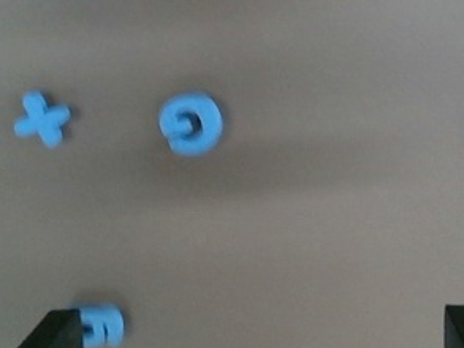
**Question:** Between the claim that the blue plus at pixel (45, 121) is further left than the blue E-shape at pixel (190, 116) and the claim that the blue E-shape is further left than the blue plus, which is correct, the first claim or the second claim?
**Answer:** the first claim

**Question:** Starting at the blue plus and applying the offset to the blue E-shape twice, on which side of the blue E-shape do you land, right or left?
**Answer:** right

